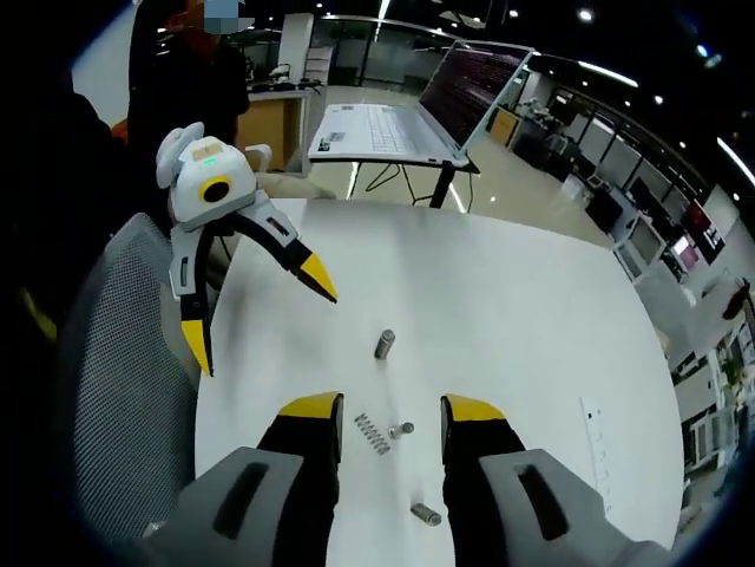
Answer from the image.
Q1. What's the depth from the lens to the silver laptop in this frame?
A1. 34.5 cm.

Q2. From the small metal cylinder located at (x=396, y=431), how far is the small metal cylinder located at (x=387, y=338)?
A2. 10.1 cm.

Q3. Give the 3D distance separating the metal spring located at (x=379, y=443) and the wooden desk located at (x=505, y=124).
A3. 523.0 cm.

